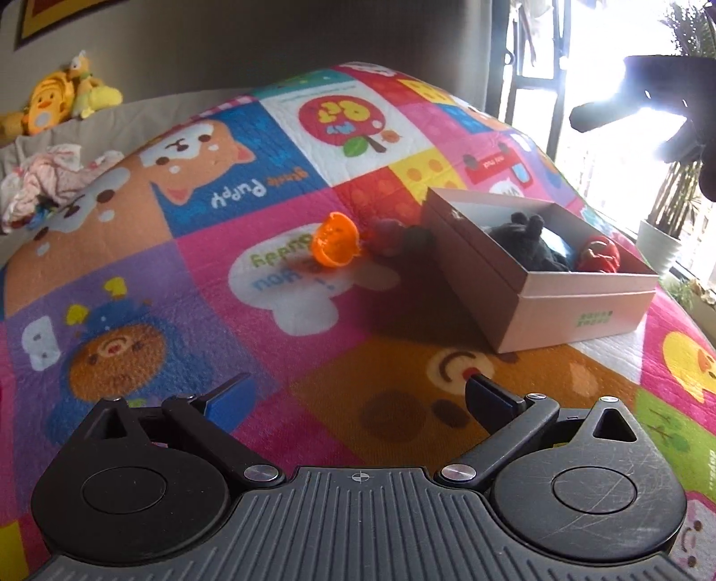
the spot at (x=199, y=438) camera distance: 7.2 cm
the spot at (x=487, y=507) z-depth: 5.0 cm
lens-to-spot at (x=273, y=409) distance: 18.2 cm
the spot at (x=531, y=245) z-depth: 24.6 cm
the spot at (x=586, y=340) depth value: 25.2 cm
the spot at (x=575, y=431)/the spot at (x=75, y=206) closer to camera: the spot at (x=575, y=431)
